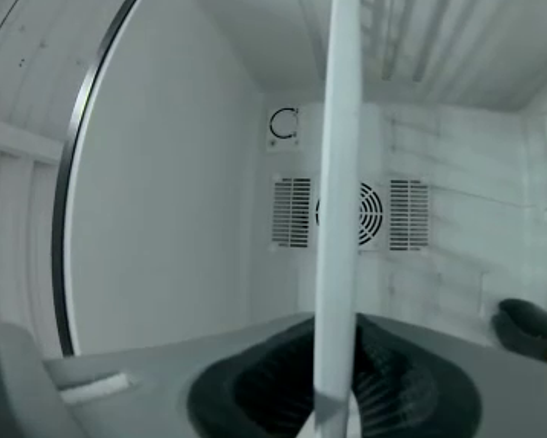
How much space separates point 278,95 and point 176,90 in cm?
16.3

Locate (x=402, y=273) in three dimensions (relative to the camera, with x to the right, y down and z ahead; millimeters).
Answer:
(149, 69, 240)

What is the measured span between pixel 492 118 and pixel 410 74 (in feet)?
0.45

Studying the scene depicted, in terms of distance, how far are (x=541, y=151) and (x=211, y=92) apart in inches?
15.36

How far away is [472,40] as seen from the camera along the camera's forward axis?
0.13 meters

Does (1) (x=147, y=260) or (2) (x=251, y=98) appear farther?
(2) (x=251, y=98)

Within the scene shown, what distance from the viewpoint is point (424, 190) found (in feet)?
0.77

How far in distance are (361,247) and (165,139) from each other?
0.23 m

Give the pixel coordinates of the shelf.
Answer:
(343, 116)

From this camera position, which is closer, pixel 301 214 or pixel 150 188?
pixel 150 188

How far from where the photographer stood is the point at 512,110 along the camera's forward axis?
0.18 metres

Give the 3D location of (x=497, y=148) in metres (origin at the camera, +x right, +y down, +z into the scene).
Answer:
(0.282, -0.089, 0.195)

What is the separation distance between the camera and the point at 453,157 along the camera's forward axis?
220 mm

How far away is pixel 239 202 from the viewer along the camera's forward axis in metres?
0.30

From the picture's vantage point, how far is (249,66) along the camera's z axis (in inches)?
9.88

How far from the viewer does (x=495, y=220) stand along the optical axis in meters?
0.20

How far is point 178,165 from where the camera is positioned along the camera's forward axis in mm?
202
